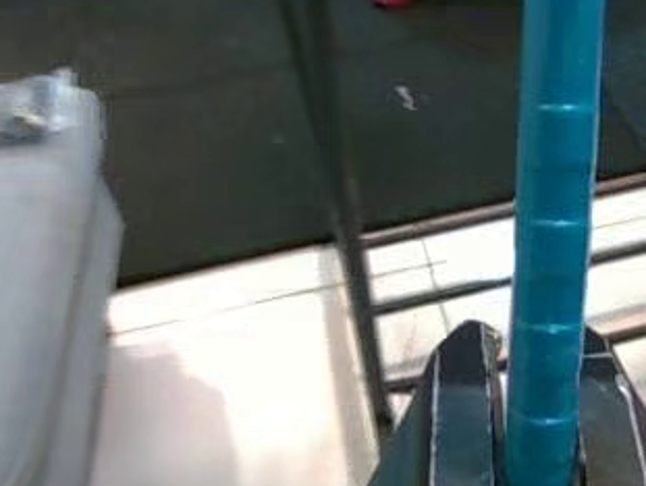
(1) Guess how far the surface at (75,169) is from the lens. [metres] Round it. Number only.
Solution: 0.95
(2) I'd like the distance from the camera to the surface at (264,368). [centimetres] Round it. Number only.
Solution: 103
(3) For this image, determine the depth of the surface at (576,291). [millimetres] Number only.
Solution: 64
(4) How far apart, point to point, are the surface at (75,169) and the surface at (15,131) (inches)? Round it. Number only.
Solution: 3
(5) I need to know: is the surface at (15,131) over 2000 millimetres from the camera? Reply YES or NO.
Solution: NO
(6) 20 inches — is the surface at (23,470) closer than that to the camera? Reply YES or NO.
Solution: NO
